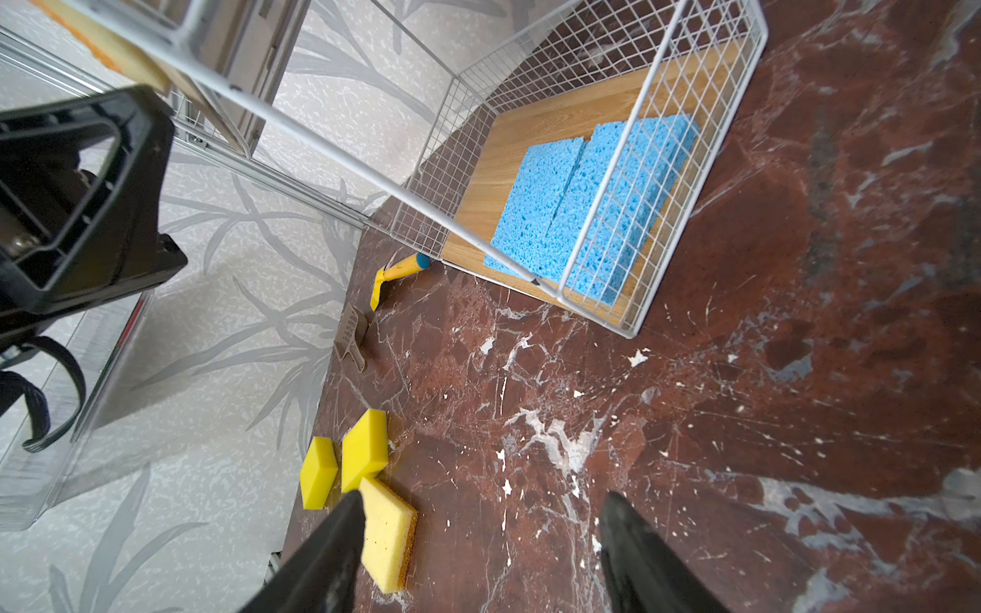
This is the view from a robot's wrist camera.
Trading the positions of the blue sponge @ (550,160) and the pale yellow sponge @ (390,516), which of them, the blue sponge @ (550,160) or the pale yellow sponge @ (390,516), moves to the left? the blue sponge
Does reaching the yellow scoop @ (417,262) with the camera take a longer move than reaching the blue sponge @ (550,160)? yes
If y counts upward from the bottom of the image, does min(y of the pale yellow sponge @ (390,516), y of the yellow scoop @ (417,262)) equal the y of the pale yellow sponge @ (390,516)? yes
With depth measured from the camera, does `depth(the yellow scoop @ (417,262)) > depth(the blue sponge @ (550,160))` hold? yes
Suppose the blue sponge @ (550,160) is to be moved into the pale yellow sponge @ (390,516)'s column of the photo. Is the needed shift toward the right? no
